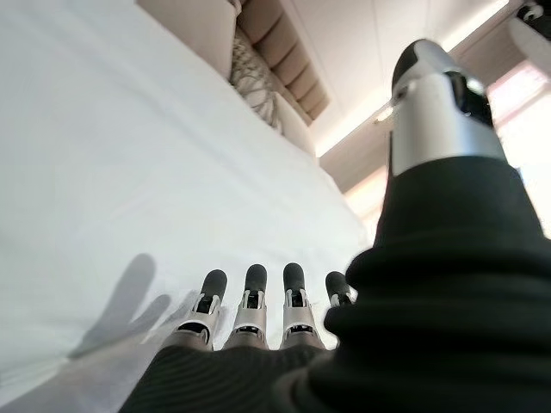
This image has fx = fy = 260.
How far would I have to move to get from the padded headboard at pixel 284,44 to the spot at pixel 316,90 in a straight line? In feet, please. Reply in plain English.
Approximately 1.5 feet.
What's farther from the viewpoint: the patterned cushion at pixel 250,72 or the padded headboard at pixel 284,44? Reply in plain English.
The padded headboard is the more distant one.
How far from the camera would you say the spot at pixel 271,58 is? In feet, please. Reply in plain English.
4.2 feet.
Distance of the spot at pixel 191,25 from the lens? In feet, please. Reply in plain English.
Maybe 2.4 feet.
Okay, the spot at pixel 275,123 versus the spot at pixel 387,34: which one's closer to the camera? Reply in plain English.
It looks like the spot at pixel 275,123 is nearer.
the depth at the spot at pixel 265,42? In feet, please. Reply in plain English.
The camera is 4.0 feet from the spot at pixel 265,42.
